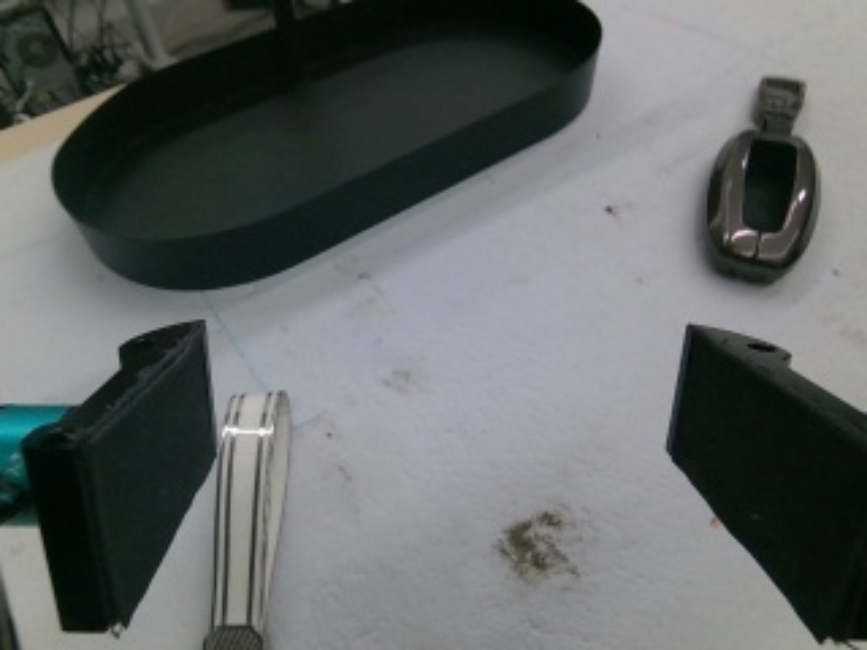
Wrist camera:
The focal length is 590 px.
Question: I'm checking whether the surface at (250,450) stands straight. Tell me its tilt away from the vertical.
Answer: 84°.

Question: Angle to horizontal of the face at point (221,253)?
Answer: 89°.

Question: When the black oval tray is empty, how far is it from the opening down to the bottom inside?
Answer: 0.028 metres.

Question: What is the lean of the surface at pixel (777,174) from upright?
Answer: 89°.

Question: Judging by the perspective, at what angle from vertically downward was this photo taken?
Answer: 39°.

